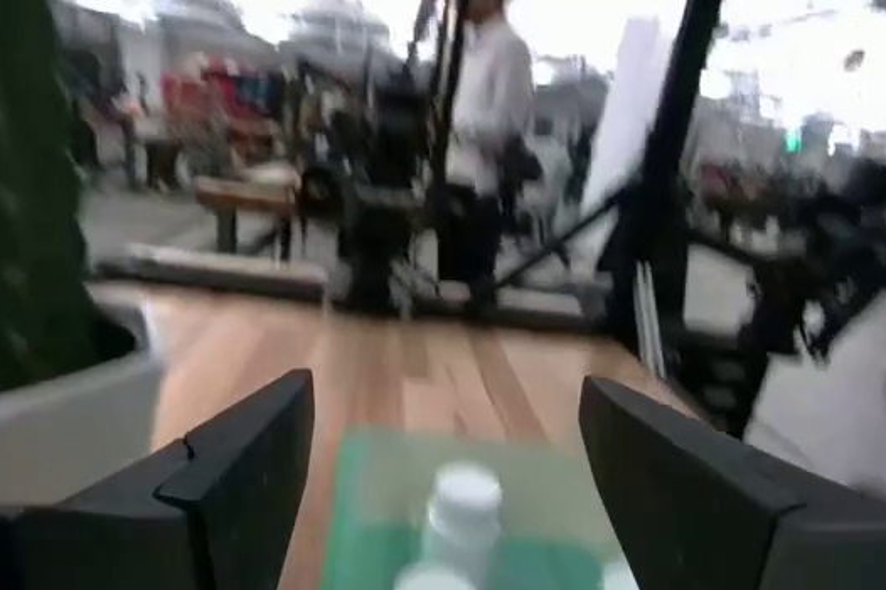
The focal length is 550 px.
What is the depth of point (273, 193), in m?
1.916
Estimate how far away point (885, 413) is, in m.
3.052
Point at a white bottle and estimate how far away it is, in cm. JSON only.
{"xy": [460, 533], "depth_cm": 28.2}
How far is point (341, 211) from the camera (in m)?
0.591
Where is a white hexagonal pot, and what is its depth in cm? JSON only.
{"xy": [10, 447], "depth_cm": 20.3}
